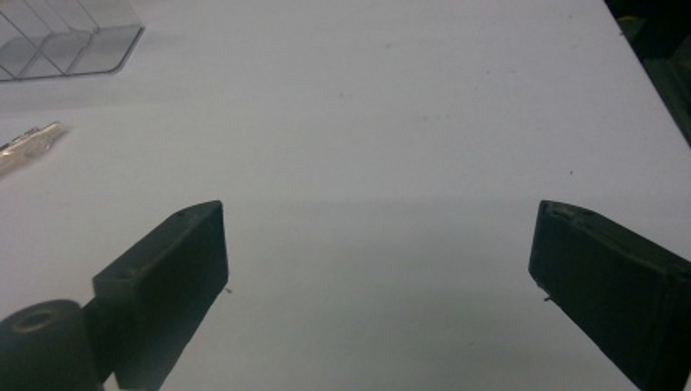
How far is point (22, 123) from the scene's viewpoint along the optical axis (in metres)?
0.244

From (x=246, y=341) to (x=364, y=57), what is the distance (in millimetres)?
179

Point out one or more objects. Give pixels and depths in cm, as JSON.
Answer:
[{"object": "box", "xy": [66, 38], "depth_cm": 29.9}, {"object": "pen", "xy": [28, 145], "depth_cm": 22.3}]

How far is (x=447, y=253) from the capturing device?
0.502ft

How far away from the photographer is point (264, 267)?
0.161m

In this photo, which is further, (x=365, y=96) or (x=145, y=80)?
(x=145, y=80)

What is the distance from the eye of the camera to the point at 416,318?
0.462 ft

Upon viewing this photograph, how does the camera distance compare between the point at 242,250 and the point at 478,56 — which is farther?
the point at 478,56

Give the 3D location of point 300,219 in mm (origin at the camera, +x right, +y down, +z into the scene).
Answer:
(-21, 12, 172)

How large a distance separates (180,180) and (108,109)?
0.312 ft

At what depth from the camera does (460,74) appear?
210 mm

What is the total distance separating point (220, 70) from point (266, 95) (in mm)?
47

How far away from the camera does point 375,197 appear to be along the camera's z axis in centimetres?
17.3

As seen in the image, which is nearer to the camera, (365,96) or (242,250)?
(242,250)

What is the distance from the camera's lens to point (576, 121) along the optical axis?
0.596 ft

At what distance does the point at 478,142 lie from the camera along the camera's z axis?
0.183m

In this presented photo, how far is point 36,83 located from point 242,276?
24.9cm

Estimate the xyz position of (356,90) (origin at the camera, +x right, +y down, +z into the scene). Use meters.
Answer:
(0.007, -0.063, 0.215)
